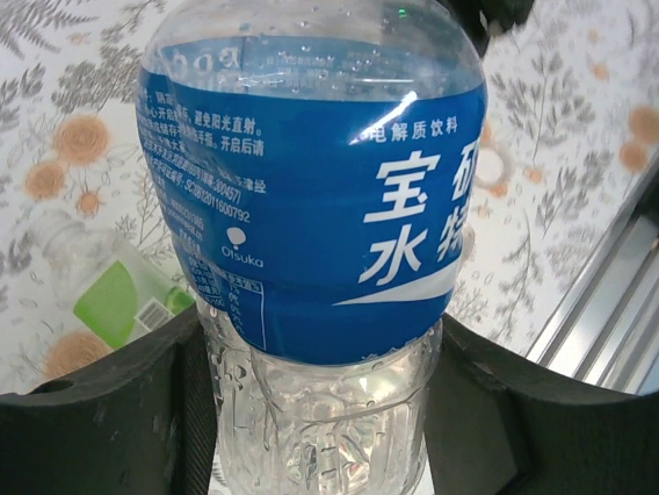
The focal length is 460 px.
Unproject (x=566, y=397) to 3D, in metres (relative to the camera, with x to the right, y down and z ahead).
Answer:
(0.034, 0.021, 0.065)

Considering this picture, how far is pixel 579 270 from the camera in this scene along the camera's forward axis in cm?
39.1

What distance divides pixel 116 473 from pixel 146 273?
23.1 centimetres

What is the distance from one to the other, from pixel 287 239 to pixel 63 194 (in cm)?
33.8

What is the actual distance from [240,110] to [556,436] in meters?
0.055

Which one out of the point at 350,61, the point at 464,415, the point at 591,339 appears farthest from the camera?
the point at 591,339

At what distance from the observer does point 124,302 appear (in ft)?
0.894

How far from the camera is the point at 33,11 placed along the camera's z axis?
0.370 metres

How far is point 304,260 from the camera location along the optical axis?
0.224 ft

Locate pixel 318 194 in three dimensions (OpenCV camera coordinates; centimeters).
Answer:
(-0.2, -0.7, 6.3)

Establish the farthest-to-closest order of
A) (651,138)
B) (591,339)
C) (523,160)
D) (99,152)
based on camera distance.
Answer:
1. (651,138)
2. (523,160)
3. (591,339)
4. (99,152)

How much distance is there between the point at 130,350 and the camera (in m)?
0.095

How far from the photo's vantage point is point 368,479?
111mm

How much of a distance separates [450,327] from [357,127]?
2.61 inches

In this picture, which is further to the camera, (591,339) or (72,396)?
(591,339)

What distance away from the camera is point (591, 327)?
0.381m

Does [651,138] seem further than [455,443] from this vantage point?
Yes

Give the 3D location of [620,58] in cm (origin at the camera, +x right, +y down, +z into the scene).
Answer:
(28.7, -18.7, 45.3)

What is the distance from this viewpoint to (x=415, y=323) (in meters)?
0.082

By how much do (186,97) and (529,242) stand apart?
0.377 m

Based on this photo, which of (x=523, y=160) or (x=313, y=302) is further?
(x=523, y=160)

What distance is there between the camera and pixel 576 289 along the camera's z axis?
1.268ft

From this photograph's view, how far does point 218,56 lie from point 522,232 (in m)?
0.372
